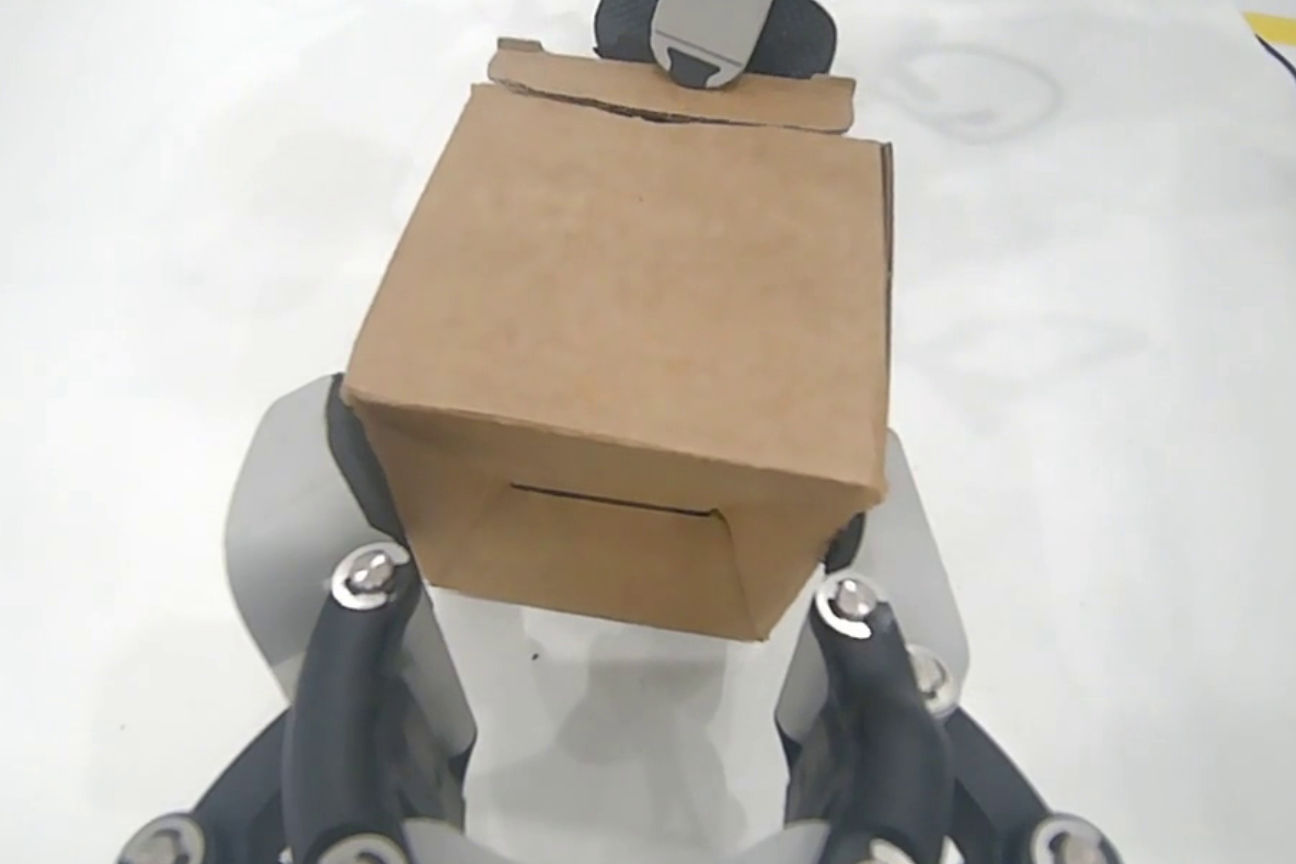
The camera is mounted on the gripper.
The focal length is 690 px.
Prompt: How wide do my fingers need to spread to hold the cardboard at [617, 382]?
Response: 7.5 centimeters

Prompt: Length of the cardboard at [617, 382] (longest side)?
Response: 11.5 centimeters

